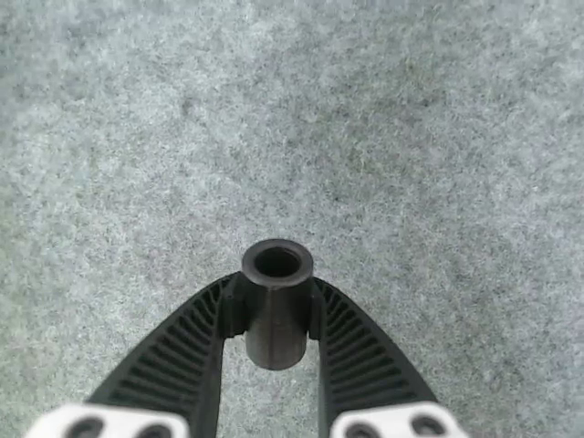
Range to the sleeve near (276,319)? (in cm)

The sleeve near (276,319) has a depth from the camera of 11.6 centimetres.

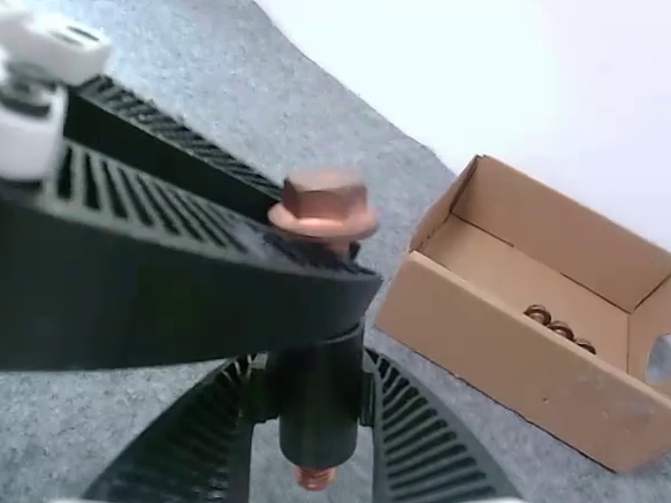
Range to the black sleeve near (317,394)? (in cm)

The black sleeve near (317,394) has a depth from the camera of 11.5 centimetres.

